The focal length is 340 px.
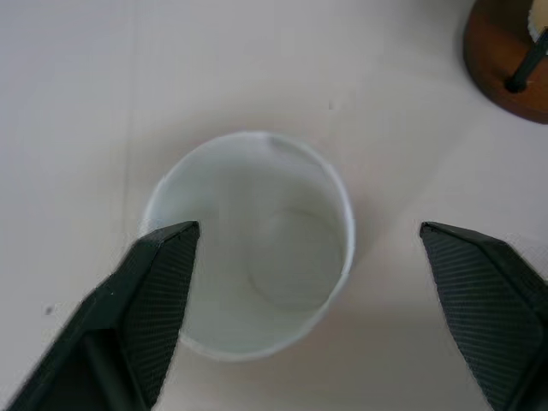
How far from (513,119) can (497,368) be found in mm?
158

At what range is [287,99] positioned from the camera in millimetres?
214

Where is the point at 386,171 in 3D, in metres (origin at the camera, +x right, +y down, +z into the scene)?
(0.063, -0.020, 0.189)

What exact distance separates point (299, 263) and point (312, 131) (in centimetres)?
8.0

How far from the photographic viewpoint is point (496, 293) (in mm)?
69

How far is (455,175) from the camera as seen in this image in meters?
0.180

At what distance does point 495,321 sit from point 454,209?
118 millimetres

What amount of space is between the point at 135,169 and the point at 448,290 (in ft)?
0.702

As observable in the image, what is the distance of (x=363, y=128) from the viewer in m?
0.198

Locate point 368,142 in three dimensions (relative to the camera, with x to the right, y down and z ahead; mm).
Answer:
(55, -38, 195)

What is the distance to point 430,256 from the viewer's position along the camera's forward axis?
0.323 ft

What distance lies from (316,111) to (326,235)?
0.255 ft

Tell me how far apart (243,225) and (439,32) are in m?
0.164

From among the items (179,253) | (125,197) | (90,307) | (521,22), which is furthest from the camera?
(125,197)

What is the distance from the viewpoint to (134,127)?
0.249m

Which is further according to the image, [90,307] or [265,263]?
[265,263]

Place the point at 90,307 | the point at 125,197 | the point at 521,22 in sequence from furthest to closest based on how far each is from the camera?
the point at 125,197, the point at 521,22, the point at 90,307

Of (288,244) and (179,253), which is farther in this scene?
(288,244)

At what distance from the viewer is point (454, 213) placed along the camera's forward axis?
17.5 centimetres

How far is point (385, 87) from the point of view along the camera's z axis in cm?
20.0

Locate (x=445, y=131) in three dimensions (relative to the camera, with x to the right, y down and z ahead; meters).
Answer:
(0.096, -0.042, 0.186)

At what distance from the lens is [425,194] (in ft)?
0.593

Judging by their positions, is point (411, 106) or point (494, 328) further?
point (411, 106)
